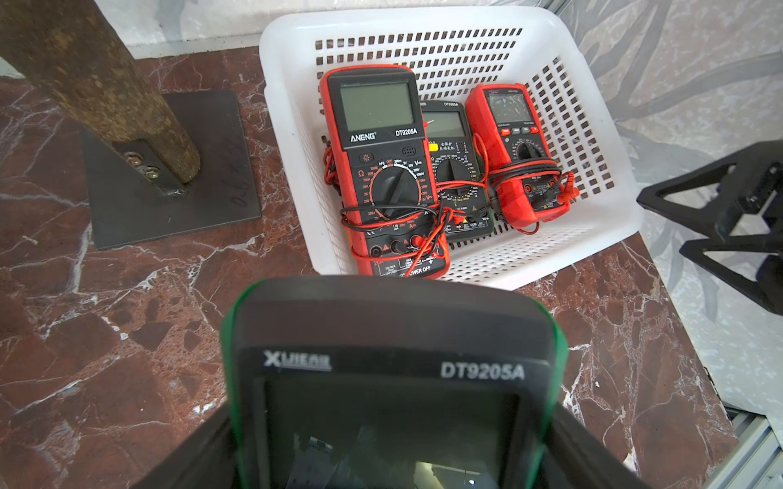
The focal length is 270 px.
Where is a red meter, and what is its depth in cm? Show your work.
Location: (526, 175)
Edge pixels: (489, 85), (549, 220)
Size in the image = sqrt((549 - 489)**2 + (220 - 85)**2) = 148 px
True size ~ 17.2 cm
Depth = focal length * true size / size in the image = 270 * 17.2 / 148 = 31.4 cm
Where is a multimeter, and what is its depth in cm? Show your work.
Location: (461, 175)
Edge pixels: (446, 101), (473, 238)
Size in the image = sqrt((473 - 446)**2 + (238 - 101)**2) = 140 px
True size ~ 17.1 cm
Depth = focal length * true size / size in the image = 270 * 17.1 / 140 = 33.0 cm
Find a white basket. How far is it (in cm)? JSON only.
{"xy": [463, 46], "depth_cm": 31.3}
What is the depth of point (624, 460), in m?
0.351
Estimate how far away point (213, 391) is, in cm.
25.3
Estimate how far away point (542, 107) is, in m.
0.361
